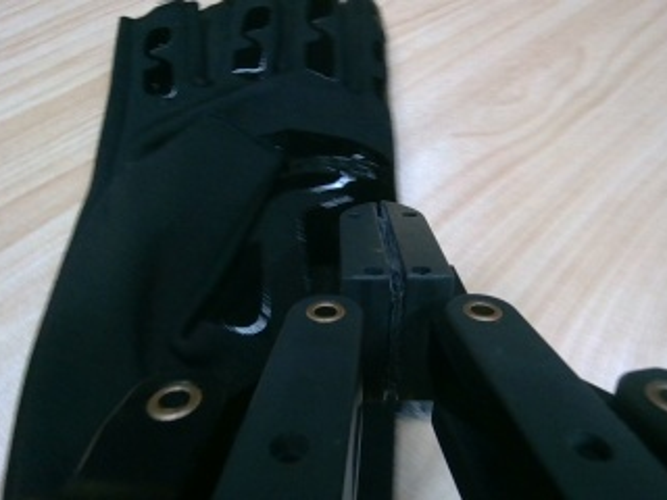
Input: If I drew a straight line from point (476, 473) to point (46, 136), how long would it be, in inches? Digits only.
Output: 6.7
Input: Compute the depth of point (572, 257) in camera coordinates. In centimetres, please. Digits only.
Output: 14.6
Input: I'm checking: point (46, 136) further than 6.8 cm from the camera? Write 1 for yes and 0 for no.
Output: 1
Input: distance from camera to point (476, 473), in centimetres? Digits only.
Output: 6.7
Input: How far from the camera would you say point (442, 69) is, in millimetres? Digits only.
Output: 180
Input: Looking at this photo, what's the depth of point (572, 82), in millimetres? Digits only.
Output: 179
